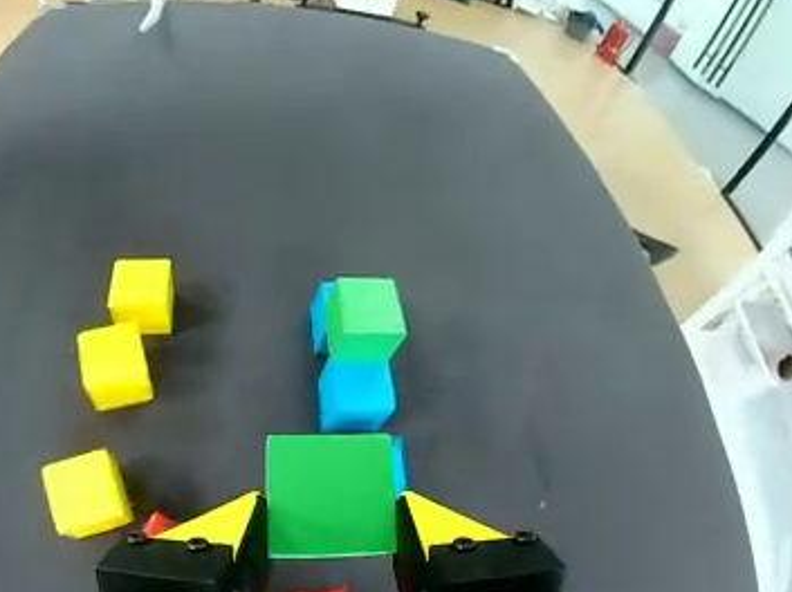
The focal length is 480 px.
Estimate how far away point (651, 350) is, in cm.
33.3
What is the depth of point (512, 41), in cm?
288.6
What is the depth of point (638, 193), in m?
2.089
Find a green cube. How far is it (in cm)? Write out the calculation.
Position in the image: (330, 492)
Edges: (265, 497), (400, 494)
Apparent span = √((400 − 265)² + (497 − 494)²) = 135 px
Real span ≈ 3.3 cm
Depth = focal length × real span ÷ apparent span = 480 × 3.3 ÷ 135 = 11.7 cm
